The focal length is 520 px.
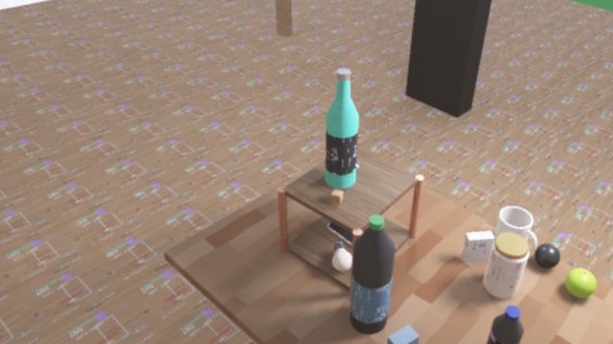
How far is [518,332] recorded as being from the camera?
40.49 inches

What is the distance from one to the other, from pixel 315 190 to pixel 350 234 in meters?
0.212

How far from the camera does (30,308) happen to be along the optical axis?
206.8 cm

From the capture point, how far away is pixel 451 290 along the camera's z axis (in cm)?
128.1

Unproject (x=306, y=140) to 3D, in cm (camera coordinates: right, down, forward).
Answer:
(0.8, -17.8, 293.7)

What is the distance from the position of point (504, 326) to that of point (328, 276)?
0.460 m

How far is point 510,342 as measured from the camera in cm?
103.2

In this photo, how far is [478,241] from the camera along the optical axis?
1.306 metres

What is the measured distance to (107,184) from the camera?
2.651 m

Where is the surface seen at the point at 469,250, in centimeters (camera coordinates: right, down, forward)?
(42.7, 20.6, 132.3)

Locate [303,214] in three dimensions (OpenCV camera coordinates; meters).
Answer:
(-0.005, 0.125, 1.525)

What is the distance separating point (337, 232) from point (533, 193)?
151.6 centimetres

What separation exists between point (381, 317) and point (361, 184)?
32.5 cm

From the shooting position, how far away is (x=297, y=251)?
139.1 centimetres

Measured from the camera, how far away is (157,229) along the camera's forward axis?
2.386 m

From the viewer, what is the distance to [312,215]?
4.987 feet

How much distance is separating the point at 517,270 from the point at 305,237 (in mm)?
558
